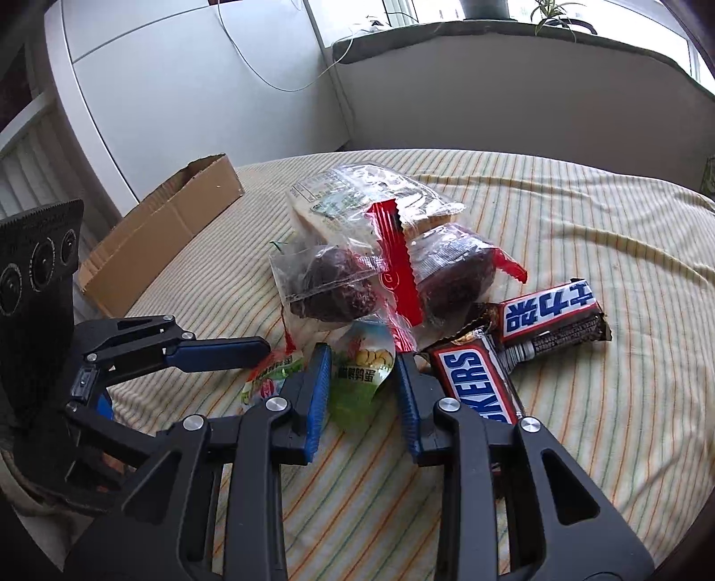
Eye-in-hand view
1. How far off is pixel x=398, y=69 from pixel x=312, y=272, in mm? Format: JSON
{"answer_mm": 682}
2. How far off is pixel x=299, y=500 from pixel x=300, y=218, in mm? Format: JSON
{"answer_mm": 178}
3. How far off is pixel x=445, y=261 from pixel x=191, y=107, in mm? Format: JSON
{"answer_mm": 528}
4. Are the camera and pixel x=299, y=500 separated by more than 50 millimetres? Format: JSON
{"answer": true}
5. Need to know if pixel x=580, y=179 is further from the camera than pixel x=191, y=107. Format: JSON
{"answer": false}
